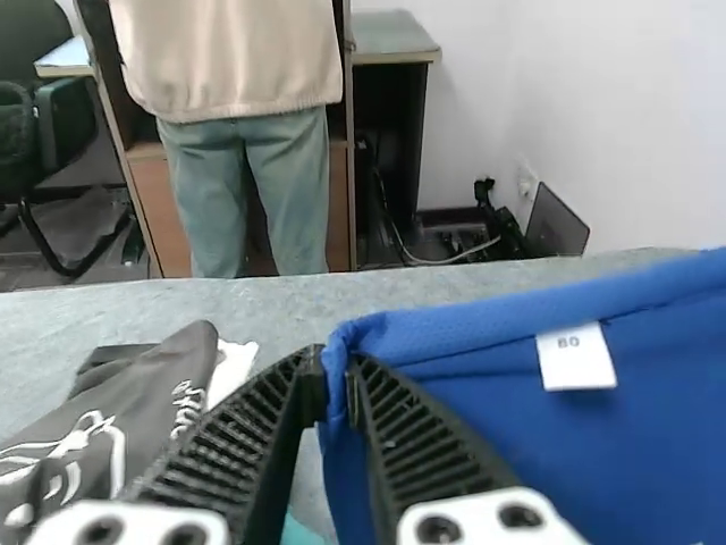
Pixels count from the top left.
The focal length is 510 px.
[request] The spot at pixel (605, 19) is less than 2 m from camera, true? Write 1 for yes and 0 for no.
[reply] 1
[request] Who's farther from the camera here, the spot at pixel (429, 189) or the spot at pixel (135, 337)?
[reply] Farther: the spot at pixel (429, 189)
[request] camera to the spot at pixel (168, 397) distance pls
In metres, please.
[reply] 0.348 m or so.
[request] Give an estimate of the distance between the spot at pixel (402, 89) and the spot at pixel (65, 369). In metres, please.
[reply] Best guess: 1.552 m.
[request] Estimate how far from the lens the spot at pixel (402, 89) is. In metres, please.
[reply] The camera is 1.783 m from the spot at pixel (402, 89).
